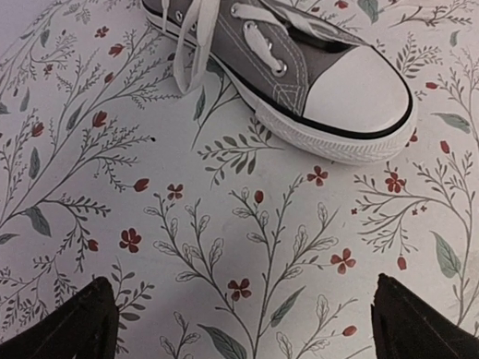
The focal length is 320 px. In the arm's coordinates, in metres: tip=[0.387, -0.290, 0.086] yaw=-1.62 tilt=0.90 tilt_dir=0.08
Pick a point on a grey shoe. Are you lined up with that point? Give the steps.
Grey shoe: pixel (318, 86)
Where the gripper would land if it went straight down: (267, 290)
Offset right in the picture ~ 0.035 m
Offset up in the picture ~ 0.105 m
Picture right, in the arm's axes = (cos(yaw), sin(yaw)) = (cos(-1.62), sin(-1.62)) = (-0.049, -0.999)
Picture up, in the arm's axes = (-sin(yaw), cos(yaw)) = (0.999, -0.049)
Move = offset right * picture right + offset up * picture up = 0.035 * (-0.049, -0.999) + 0.105 * (0.999, -0.049) = (0.103, -0.040) m
New position = tip + move = (0.387, -0.290) + (0.103, -0.040) = (0.490, -0.330) m
Distance to move = sqrt(0.103**2 + (-0.040)**2) = 0.110 m
Lined up (within 0.02 m)? 0.110 >= 0.02, so no
